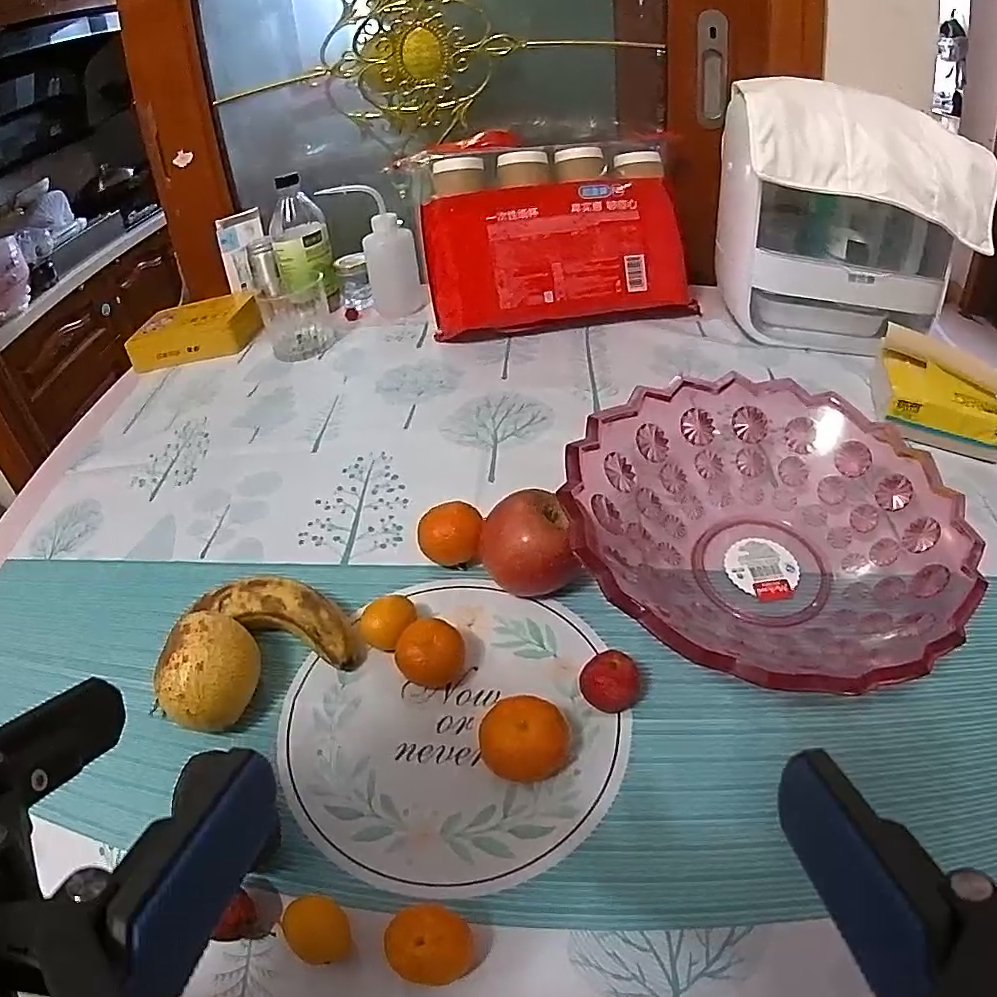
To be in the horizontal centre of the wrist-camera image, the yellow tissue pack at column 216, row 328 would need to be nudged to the right.
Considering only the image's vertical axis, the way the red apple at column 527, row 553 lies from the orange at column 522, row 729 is up.
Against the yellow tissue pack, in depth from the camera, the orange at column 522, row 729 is closer.
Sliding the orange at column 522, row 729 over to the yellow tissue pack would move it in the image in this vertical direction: up.
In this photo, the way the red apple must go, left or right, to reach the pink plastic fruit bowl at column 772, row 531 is right.
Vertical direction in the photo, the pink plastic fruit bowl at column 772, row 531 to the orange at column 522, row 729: down.
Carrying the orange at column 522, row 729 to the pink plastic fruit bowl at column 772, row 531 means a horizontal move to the right in the frame.
